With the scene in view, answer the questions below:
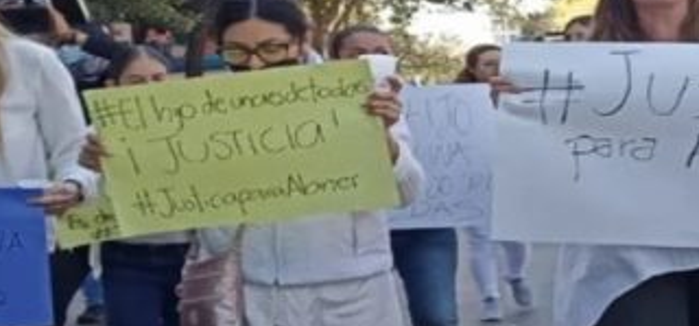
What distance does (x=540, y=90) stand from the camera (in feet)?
13.0

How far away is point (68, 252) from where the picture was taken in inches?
224

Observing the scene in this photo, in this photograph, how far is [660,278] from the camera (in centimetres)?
386

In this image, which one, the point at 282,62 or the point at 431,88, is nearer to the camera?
the point at 282,62

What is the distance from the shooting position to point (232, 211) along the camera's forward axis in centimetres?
381

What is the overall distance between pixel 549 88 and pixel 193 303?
103 cm

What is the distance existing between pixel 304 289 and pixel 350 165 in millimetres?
334

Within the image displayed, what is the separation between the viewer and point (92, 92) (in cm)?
377

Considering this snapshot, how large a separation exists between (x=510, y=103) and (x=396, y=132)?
0.29 metres

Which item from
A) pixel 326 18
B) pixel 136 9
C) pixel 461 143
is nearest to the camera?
pixel 461 143

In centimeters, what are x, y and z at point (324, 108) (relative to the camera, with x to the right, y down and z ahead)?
(-6, -13, 382)

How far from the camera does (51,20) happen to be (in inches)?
301

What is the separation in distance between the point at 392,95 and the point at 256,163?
0.37 m

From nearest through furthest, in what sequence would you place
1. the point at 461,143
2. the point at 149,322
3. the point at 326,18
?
the point at 149,322 → the point at 461,143 → the point at 326,18

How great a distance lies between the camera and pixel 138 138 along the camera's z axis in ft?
12.5

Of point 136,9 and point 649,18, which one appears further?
point 136,9

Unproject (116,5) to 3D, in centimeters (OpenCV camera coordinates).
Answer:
(-405, -273, 2767)

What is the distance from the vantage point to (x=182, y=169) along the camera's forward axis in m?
3.83

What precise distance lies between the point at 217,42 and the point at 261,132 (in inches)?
14.3

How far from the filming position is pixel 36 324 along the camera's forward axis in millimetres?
3614

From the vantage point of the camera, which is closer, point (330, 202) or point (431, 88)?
point (330, 202)

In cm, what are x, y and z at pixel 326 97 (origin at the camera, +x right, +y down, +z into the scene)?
(-5, -16, 381)

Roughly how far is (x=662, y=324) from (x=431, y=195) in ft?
6.80
